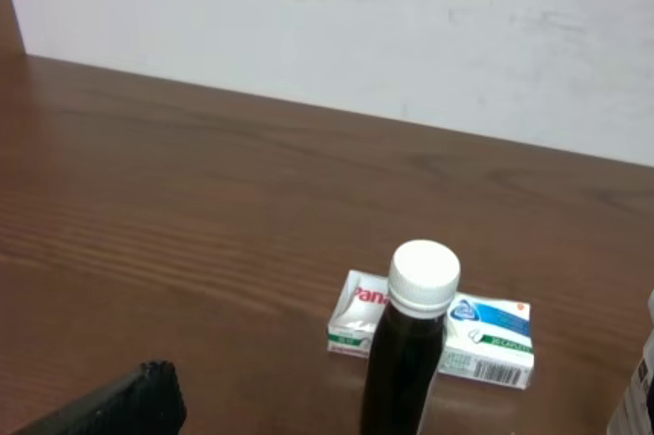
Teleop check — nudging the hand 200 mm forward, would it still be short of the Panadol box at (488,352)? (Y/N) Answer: N
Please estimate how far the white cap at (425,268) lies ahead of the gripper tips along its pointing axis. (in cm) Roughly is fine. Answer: Around 11 cm
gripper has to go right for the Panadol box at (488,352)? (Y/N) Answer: Y
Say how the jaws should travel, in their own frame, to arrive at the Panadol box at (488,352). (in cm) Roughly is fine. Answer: Right by 5 cm, then down by 13 cm, then forward by 15 cm
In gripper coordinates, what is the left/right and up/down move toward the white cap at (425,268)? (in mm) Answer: Right by 10 mm, then down by 43 mm
